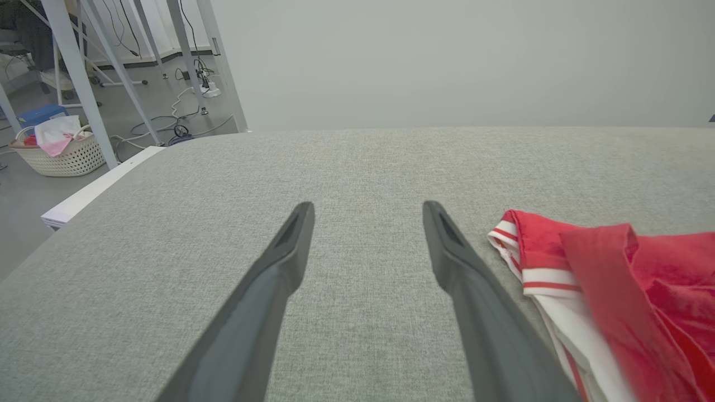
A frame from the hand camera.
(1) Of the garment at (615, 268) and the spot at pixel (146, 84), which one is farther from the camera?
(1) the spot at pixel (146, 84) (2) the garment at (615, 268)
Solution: 1
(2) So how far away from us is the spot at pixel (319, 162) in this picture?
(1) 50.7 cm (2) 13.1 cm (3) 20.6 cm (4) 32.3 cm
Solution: 4
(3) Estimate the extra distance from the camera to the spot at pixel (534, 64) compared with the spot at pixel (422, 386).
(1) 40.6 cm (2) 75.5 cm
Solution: 1
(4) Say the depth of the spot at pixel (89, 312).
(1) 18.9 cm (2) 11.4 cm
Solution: 1
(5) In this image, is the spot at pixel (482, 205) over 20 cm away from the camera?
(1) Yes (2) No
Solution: 1
